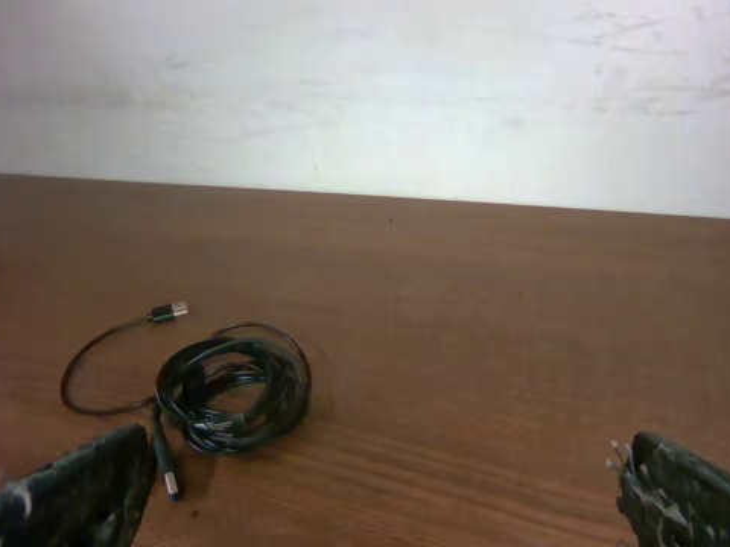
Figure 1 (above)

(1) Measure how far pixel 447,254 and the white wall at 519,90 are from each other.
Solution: Around 0.209 m.
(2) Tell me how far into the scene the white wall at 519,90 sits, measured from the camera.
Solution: Its depth is about 0.541 m.
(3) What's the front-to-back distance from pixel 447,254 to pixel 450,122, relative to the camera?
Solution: Around 0.086 m, I think.
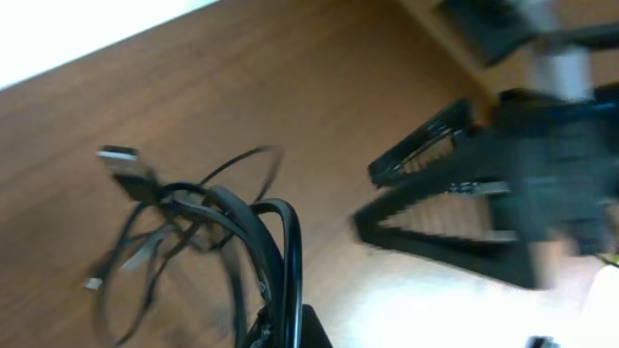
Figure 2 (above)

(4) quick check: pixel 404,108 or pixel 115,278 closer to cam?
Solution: Pixel 115,278 is closer.
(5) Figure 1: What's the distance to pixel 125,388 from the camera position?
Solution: Looks like 0.374 m.
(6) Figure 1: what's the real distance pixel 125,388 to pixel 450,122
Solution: That's roughly 0.442 m.
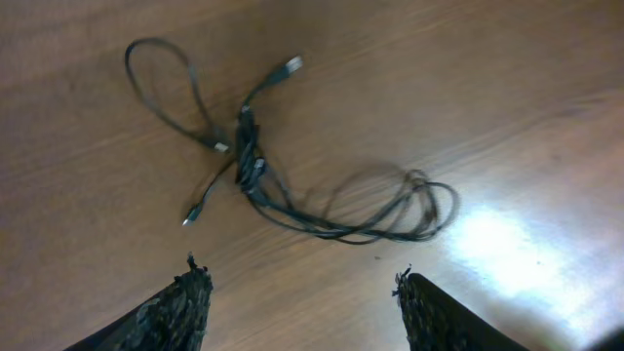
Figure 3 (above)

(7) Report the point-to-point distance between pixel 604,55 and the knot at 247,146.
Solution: About 0.510 m apart.
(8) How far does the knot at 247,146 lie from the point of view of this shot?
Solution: Close to 0.345 m.
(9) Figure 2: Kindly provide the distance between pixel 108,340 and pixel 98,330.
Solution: ~0.015 m
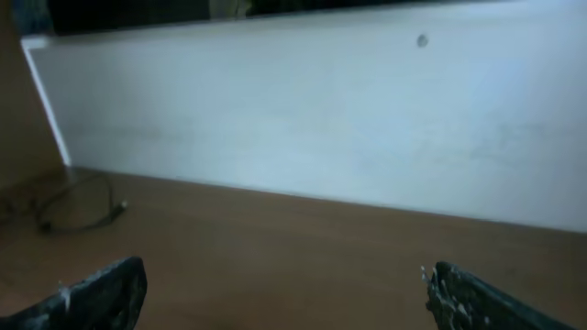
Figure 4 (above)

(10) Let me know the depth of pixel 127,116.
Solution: Around 0.819 m.
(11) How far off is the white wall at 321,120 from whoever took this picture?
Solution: 0.638 m from the camera.
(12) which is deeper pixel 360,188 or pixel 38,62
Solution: That's pixel 38,62.
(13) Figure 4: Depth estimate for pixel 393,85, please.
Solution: Approximately 0.565 m.
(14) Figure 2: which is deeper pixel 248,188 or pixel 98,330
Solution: Pixel 248,188 sits farther back.
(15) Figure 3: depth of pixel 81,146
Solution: The camera is 0.316 m from pixel 81,146.
